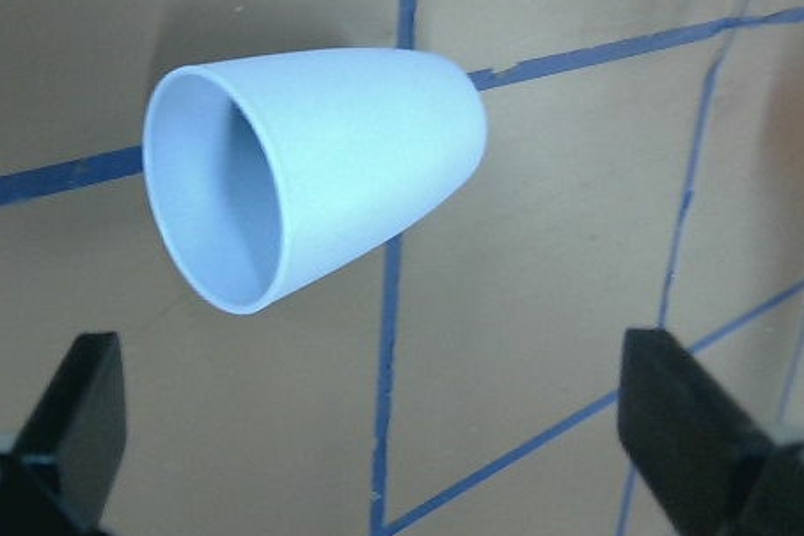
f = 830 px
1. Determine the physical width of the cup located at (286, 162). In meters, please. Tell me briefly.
The cup located at (286, 162) measures 0.069 m across.
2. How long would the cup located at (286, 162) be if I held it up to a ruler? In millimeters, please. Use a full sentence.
In the real world, the longest dimension of the cup located at (286, 162) is about 118 mm.
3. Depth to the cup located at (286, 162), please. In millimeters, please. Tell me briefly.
The depth of the cup located at (286, 162) is 231 mm.
